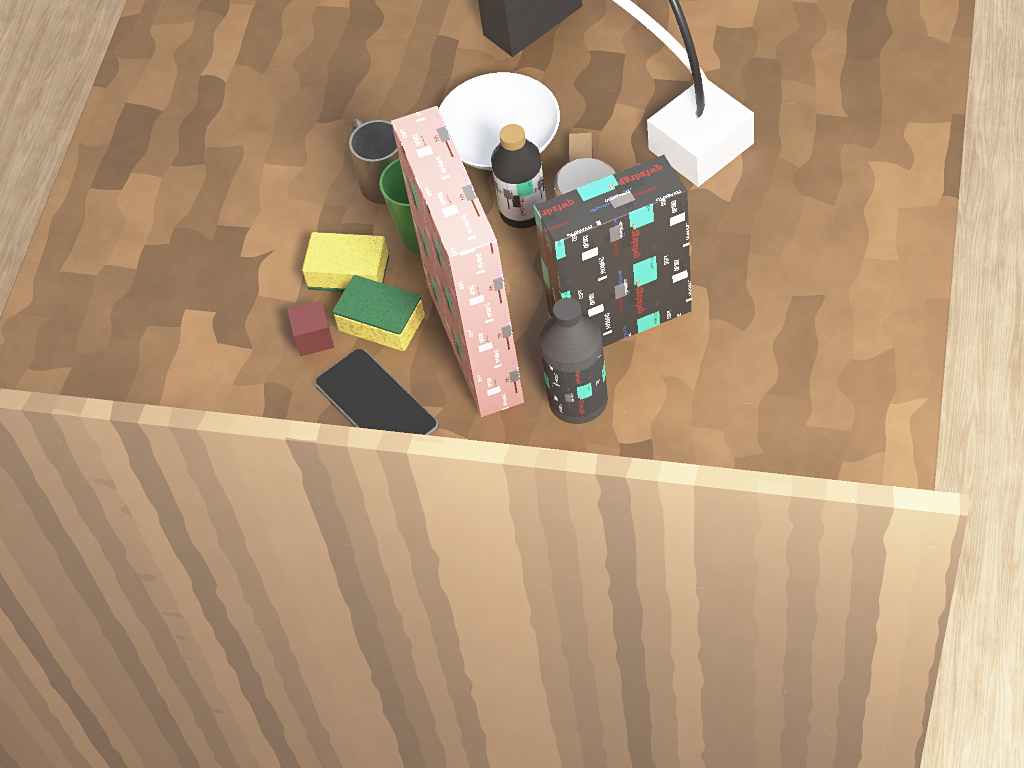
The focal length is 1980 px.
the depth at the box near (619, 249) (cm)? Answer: 218
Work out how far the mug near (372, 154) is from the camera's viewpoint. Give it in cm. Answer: 248
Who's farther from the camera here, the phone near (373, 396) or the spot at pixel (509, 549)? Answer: phone near (373, 396)
